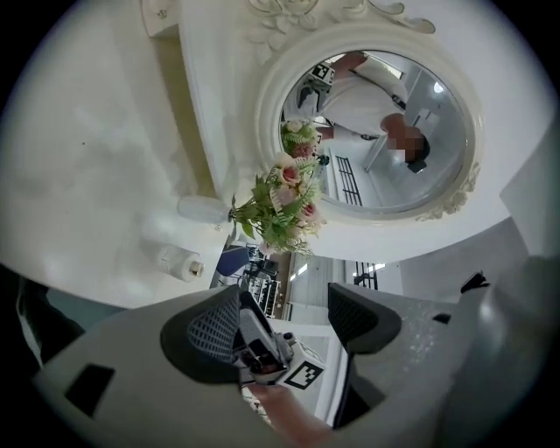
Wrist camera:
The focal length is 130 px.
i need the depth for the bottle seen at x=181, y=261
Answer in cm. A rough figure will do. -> It's roughly 20 cm from the lens.
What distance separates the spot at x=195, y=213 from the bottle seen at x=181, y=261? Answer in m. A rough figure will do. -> Straight line: 0.11 m.
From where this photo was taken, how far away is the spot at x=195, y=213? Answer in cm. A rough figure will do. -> Depth: 26 cm.
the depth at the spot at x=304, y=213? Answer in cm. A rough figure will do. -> 21 cm from the camera.
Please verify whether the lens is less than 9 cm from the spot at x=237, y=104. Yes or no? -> no
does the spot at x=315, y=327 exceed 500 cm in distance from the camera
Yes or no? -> no
